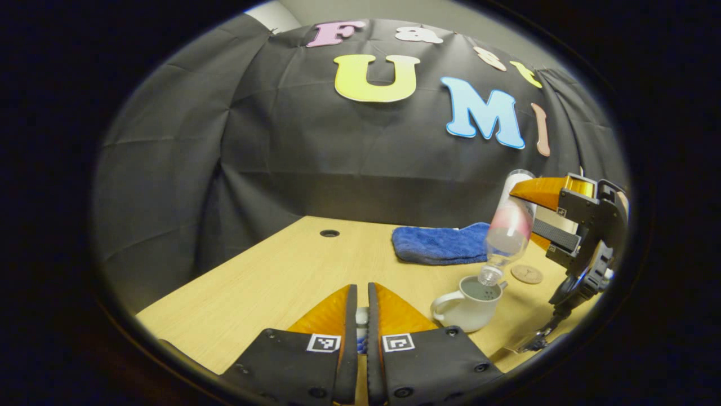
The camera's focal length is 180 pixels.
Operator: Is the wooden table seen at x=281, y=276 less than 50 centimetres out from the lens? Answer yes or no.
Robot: yes
